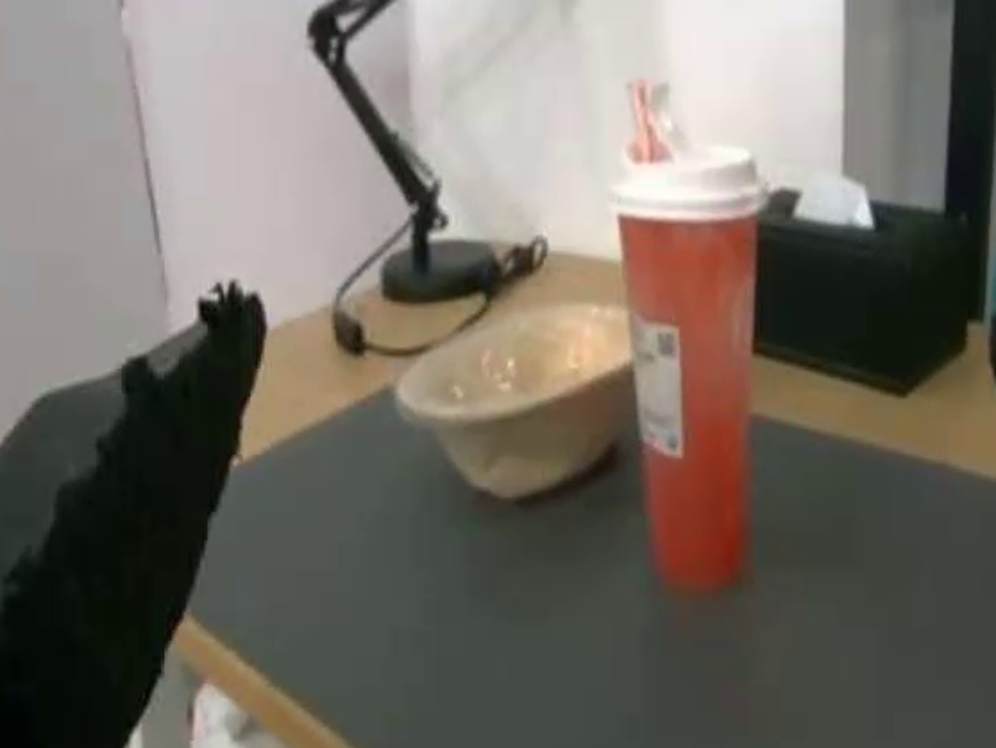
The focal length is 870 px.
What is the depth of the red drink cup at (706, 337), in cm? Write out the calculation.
Actual size ≈ 6.9 cm
Opposite edges: (631, 334), (754, 340)
Size in pixels = √((754 - 631)² + (340 - 334)²) = 123 px
Depth = focal length · actual size / size in pixels = 870 · 6.9 / 123 = 48.8 cm
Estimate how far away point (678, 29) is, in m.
1.025
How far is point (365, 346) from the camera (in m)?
0.891
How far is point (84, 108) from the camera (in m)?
1.204
